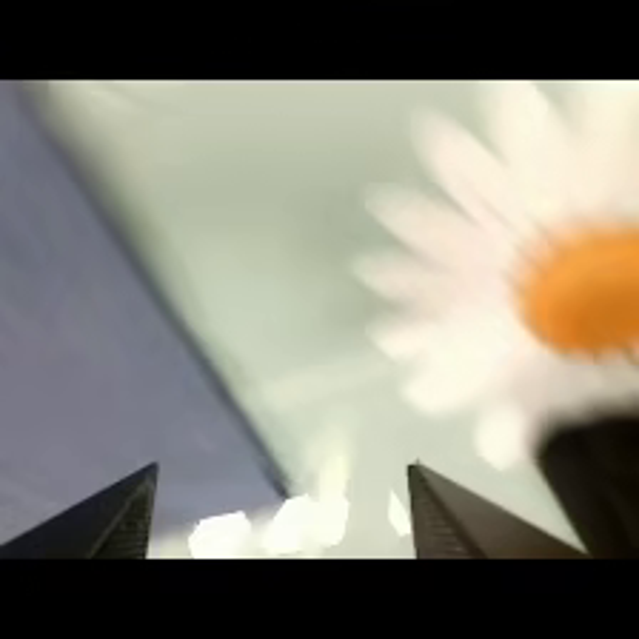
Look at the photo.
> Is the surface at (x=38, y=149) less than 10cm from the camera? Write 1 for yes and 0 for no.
0
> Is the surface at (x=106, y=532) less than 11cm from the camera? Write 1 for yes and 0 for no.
0
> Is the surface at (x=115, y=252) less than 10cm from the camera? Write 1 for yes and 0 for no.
0
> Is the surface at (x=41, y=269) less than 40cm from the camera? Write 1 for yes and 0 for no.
1
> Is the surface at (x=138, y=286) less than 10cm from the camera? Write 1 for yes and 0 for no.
0
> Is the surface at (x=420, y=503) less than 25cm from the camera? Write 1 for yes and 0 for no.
1
